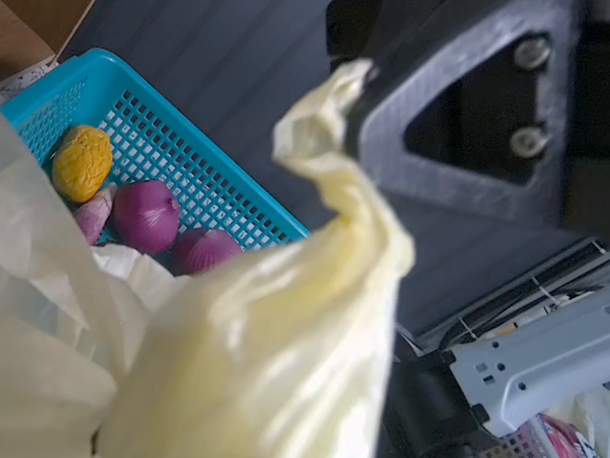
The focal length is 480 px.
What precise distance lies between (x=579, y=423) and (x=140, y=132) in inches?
29.88

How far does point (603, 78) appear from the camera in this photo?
0.152 m

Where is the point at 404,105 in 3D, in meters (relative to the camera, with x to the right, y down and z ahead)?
(0.020, -0.025, 0.112)

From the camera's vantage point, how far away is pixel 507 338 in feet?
1.725

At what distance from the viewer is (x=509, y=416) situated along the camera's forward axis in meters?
0.502

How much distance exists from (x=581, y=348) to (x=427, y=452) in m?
0.149

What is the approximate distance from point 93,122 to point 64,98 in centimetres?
9.2

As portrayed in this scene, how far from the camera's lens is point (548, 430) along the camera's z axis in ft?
2.667

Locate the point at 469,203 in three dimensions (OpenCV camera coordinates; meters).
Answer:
(0.037, -0.007, 0.135)

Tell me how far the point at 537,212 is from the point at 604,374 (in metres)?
0.389

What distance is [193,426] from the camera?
0.229ft

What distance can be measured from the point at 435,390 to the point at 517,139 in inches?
16.10

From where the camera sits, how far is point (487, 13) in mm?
125

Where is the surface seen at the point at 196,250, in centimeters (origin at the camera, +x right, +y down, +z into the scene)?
(-10.8, 2.0, 47.3)

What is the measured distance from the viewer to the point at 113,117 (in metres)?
0.469

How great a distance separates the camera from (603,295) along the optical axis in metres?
0.506

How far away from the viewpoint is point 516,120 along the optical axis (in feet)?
0.477

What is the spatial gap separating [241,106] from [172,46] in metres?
0.126
